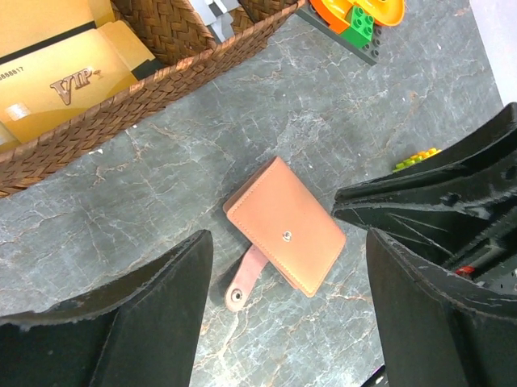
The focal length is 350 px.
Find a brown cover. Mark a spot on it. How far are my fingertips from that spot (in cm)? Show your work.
Where the fingertips would meet: pixel (288, 238), depth ~ 14.9 cm
Brown cover: pixel (274, 210), depth ~ 29.2 cm
Forward = object depth - fingertip depth = 29.2 - 14.9 = 14.3 cm
Right of the fingertips ~ -1.4 cm
Down from the fingertips ~ -0.6 cm
Straight-line distance = sqrt(forward**2 + right**2 + down**2) = sqrt(14.3**2 + (-1.4)**2 + (-0.6)**2) = 14.4 cm
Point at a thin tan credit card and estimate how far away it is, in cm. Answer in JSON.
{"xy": [39, 89], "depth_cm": 21.8}
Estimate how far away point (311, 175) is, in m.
0.350
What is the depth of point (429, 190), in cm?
19.8
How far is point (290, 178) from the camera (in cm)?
30.6
